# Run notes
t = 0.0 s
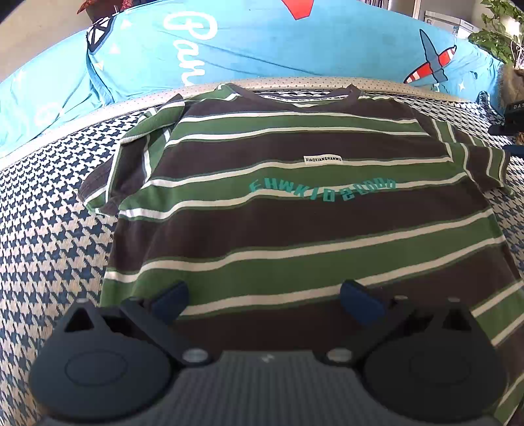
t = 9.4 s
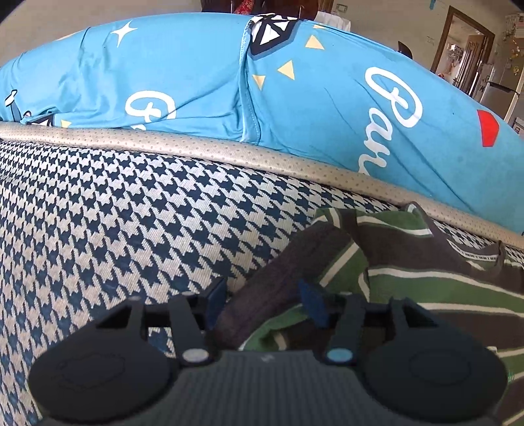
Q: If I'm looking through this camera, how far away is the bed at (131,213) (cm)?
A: 19.4
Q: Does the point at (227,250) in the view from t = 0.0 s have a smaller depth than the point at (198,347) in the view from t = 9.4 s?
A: no
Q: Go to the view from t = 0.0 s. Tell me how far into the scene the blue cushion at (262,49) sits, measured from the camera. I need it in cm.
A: 30.8
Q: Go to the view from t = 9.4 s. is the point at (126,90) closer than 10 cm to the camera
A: no
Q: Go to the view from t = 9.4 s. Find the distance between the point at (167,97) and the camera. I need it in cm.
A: 25.2
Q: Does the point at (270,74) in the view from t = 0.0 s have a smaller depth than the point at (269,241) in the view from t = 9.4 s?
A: no
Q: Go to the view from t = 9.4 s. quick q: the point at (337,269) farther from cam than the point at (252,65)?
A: no
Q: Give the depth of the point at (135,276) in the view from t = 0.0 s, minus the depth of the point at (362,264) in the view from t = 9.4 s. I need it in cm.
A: -2.5
